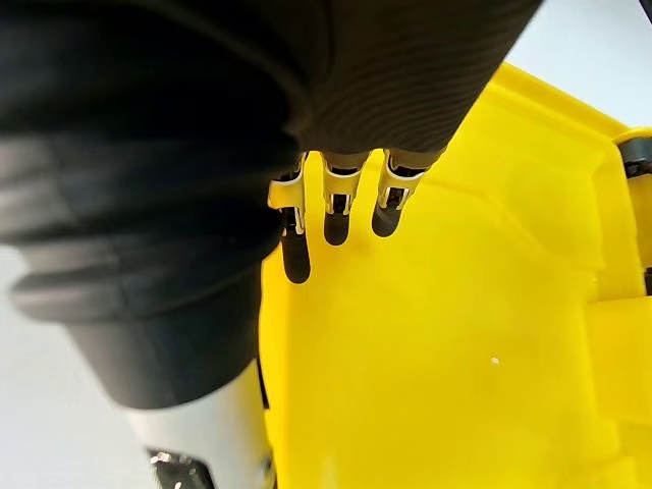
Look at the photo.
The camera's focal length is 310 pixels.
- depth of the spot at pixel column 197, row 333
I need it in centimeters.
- Estimated at 6.0 cm.
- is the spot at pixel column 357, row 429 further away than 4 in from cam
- yes
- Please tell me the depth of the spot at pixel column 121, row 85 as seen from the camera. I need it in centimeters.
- I'd say 3.6 cm.
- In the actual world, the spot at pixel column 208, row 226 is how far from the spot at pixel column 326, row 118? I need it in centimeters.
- I'd say 3.5 cm.
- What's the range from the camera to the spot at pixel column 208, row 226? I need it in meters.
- 0.053 m from the camera.
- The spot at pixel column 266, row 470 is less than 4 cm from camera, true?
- no
